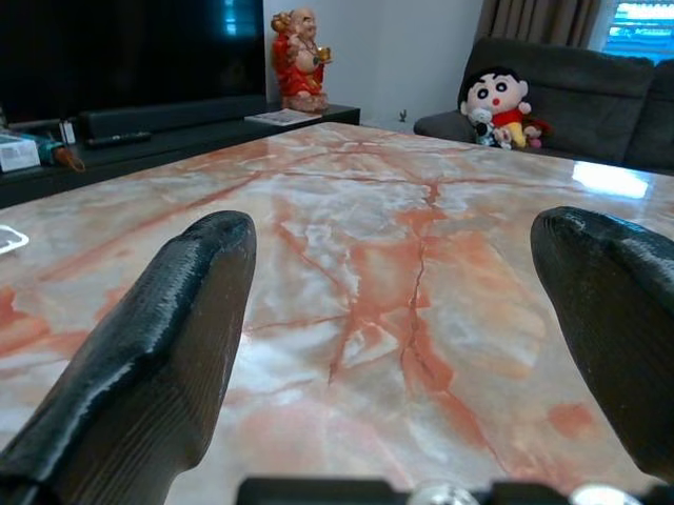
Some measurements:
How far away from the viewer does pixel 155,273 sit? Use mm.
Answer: 67 mm
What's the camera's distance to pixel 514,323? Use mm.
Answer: 285 mm
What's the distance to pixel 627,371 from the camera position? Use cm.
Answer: 7.2 cm
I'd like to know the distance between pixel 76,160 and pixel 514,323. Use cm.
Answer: 106.0 cm
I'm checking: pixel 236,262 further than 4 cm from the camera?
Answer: Yes
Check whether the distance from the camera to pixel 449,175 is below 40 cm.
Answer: No
